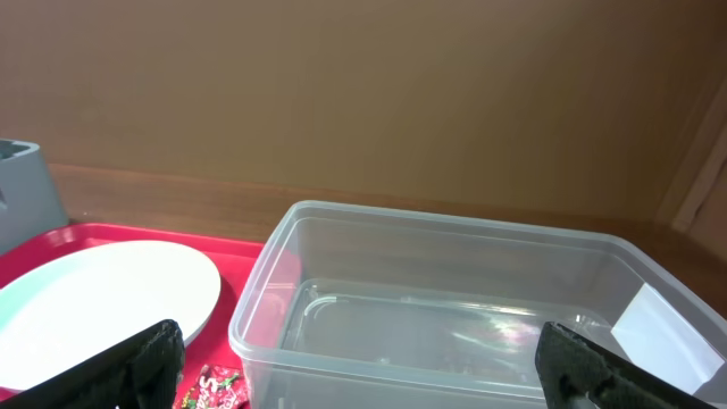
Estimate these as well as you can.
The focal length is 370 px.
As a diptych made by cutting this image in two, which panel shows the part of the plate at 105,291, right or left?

left

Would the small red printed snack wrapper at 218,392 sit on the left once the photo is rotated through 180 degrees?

no

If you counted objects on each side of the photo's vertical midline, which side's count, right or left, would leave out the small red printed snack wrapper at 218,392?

right

